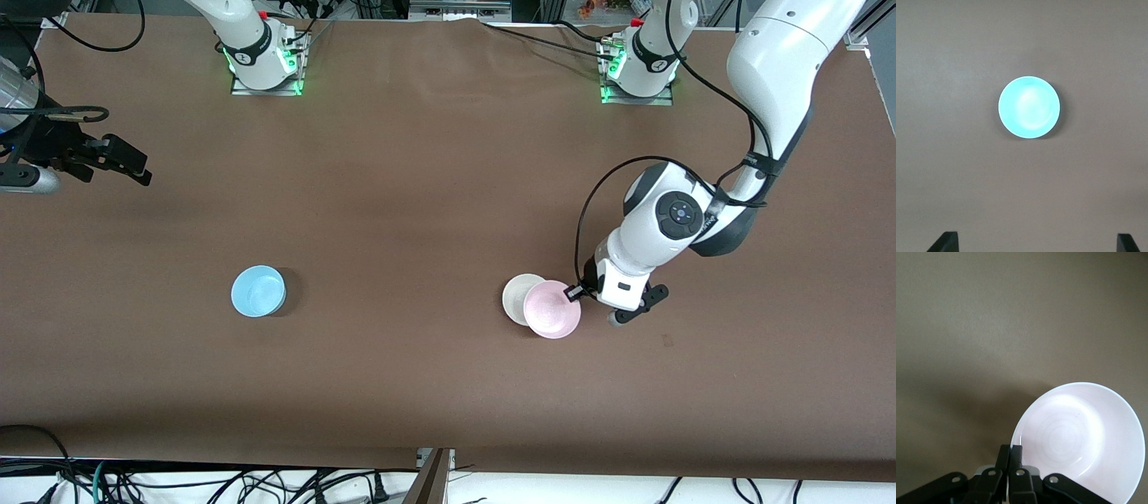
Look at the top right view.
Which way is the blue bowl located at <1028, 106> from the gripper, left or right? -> left
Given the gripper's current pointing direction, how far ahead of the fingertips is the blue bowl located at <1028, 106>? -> 16.3 in
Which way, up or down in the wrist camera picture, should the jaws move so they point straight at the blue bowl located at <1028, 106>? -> up
